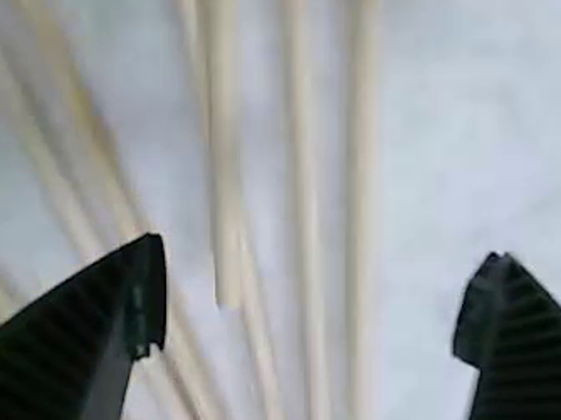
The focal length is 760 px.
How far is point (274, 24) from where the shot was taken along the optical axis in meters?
0.15

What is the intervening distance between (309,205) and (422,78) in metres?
0.04

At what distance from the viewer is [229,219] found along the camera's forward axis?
0.550ft

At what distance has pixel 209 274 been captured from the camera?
6.78 inches

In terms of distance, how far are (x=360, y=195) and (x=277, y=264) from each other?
0.080ft

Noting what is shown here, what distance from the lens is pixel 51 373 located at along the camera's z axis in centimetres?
9.8

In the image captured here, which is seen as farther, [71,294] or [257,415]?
[257,415]

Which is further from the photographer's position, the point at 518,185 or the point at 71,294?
the point at 518,185

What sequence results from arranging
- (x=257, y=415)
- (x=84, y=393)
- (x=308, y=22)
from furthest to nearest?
(x=257, y=415) → (x=308, y=22) → (x=84, y=393)

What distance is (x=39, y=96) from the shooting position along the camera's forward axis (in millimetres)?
153

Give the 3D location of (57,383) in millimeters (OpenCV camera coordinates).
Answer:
(-29, 22, 97)

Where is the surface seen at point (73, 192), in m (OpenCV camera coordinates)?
(-0.045, -0.004, 0.161)

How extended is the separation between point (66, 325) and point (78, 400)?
0.64 inches

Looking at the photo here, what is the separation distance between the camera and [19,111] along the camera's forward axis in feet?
0.50

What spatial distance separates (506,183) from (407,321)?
0.128ft

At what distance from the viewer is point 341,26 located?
0.508 feet

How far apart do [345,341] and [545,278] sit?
0.05 metres

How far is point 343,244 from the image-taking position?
173 millimetres

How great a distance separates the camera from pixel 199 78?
0.510 feet

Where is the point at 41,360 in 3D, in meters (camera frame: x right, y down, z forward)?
(-0.032, 0.020, 0.101)

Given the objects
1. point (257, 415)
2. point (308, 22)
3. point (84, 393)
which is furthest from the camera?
point (257, 415)

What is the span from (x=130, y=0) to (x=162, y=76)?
17 millimetres
